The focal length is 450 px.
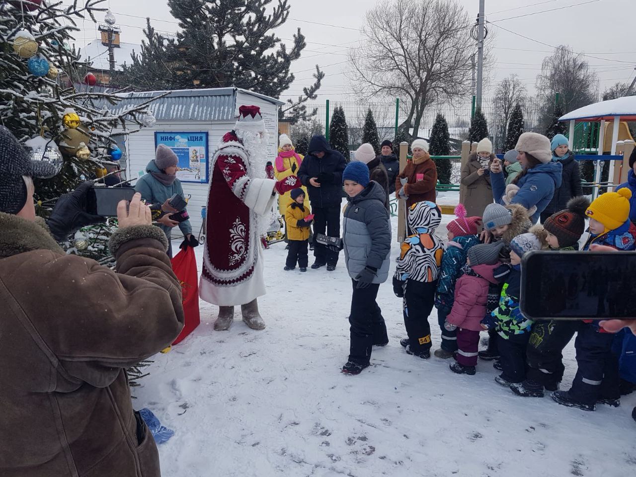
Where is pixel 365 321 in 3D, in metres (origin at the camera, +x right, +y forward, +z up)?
(0.39, 3.65, -0.68)

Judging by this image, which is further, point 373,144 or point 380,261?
point 373,144

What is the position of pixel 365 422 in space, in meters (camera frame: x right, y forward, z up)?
(0.32, 3.01, -1.24)

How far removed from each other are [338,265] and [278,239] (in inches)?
78.4

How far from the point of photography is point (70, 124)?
2600 millimetres

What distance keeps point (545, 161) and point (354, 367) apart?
2930 mm

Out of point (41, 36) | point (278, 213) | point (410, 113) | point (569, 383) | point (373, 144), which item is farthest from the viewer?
point (410, 113)

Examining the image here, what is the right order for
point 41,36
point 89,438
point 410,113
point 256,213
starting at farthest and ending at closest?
point 410,113 > point 256,213 > point 41,36 > point 89,438

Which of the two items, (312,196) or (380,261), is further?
(312,196)

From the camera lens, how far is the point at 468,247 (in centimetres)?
373

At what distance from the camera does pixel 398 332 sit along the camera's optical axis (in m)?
4.54

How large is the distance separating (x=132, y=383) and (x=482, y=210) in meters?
5.78

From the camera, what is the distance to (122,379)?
1396 mm

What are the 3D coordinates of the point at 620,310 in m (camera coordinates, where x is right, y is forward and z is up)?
(0.60, 0.88, -0.14)

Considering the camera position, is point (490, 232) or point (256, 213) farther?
point (256, 213)

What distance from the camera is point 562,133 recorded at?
1664 cm

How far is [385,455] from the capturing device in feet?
8.84

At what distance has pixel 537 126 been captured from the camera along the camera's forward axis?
19062 mm

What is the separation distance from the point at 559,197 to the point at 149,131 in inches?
303

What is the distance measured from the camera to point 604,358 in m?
3.09

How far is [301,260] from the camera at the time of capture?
22.3ft

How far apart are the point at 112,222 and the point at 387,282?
393 centimetres

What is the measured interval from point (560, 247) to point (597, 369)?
87 cm
